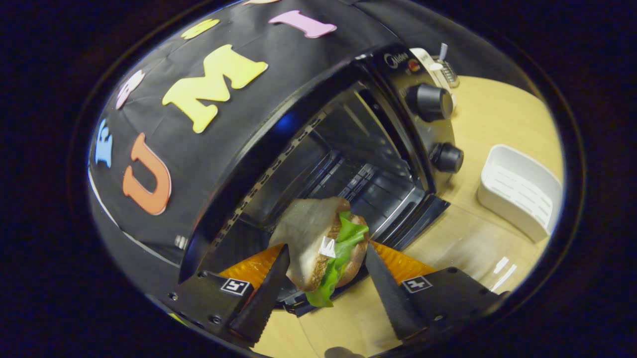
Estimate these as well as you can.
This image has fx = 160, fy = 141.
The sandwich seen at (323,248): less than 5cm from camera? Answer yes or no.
no
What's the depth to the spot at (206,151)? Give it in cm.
Roughly 41.8cm.
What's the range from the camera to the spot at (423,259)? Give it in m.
Approximately 0.136m.
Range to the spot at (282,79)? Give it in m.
It's 0.419m away.
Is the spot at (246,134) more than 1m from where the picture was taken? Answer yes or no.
no
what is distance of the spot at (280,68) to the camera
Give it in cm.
39.9cm.
